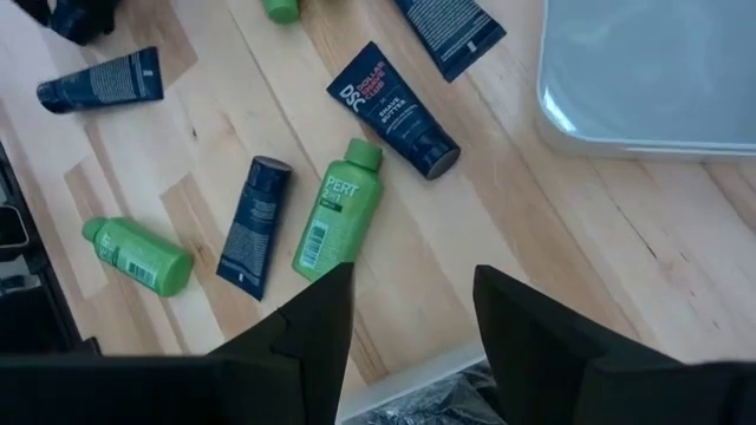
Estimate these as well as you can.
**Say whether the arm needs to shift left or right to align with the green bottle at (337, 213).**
To line up with the green bottle at (337, 213), the gripper must shift left.

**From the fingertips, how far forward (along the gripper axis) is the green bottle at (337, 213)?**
Only counting the approach direction, the green bottle at (337, 213) is forward of the fingertip plane by 5.4 in.

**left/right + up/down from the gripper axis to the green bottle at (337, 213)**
Aligning the claw with the green bottle at (337, 213) in the tool frame takes 1.5 in to the left and 1.1 in down.

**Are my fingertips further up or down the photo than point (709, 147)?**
In the photo, the fingertips appear further down.

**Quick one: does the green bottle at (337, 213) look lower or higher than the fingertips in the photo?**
The green bottle at (337, 213) is higher in the photo.

